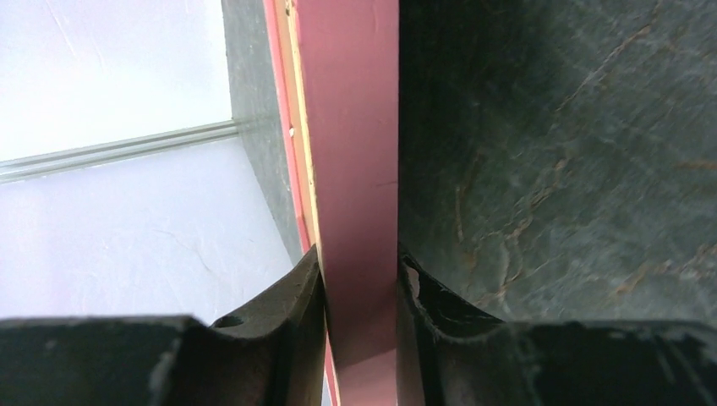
[INFO] the surface at (297, 19) camera depth: 7.4 centimeters.
[INFO] the surface at (611, 156) camera depth: 12.7 centimeters.
[INFO] the surface at (444, 231) camera depth: 22.8 centimeters.
